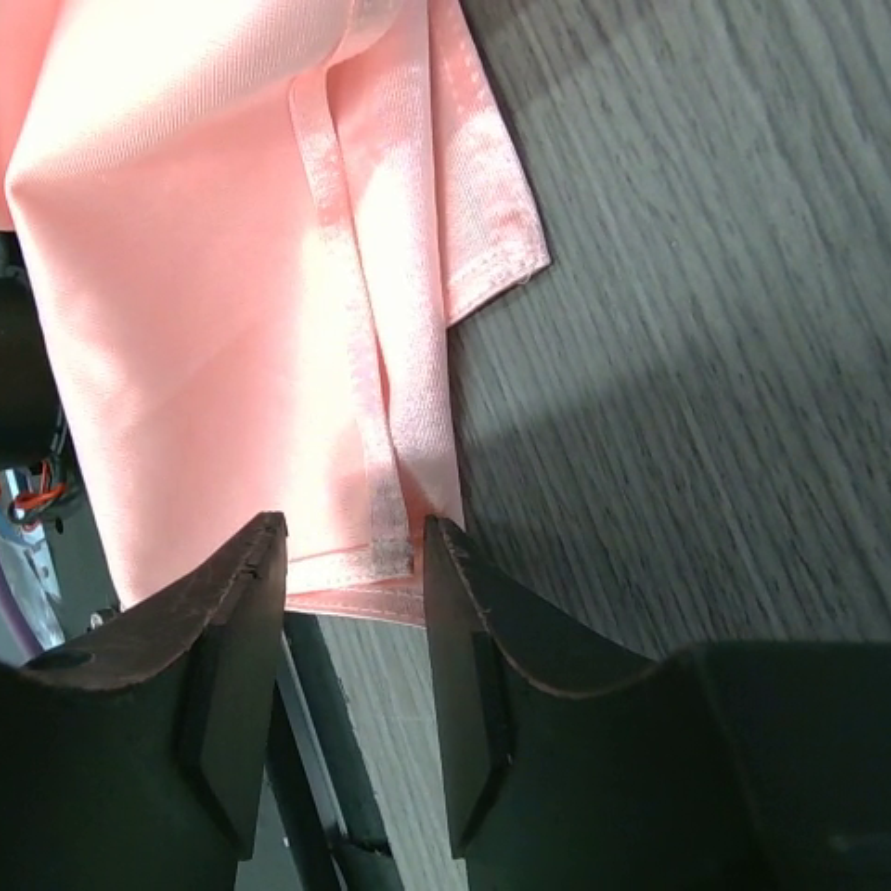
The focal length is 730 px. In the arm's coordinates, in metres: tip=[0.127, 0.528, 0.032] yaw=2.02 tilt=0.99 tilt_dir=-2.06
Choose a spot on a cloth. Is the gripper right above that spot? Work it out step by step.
Cloth: at (260, 195)
Where the gripper would land: (375, 525)
Error right in the image: about -0.021 m
Error up in the image: about 0.069 m
Image right, in the arm's axes = (cos(yaw), sin(yaw)) = (cos(2.02), sin(2.02)) = (-0.434, 0.901)
Image up, in the arm's axes = (-sin(yaw), cos(yaw)) = (-0.901, -0.434)
Move = error right * image right + error up * image up = -0.021 * (-0.434, 0.901) + 0.069 * (-0.901, -0.434) = (-0.053, -0.049) m
Goal = tip + move = (0.127, 0.528) + (-0.053, -0.049) = (0.074, 0.479) m
Length of the move = sqrt((-0.053)^2 + (-0.049)^2) = 0.072 m
Lined up (within 0.02 m)? 0.072 >= 0.02, so no
